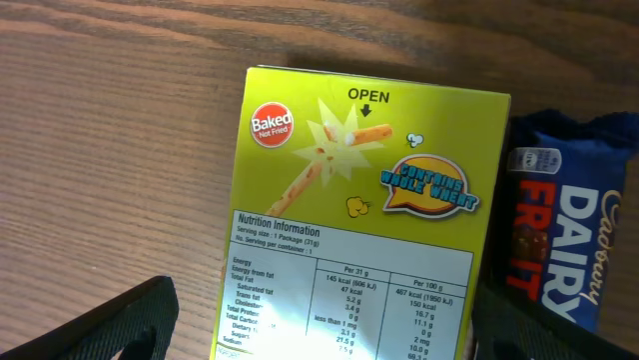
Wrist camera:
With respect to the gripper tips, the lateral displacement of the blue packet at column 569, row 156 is 71 millimetres right.
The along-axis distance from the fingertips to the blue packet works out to 14 millimetres.
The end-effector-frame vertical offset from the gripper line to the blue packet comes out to 38 millimetres up.
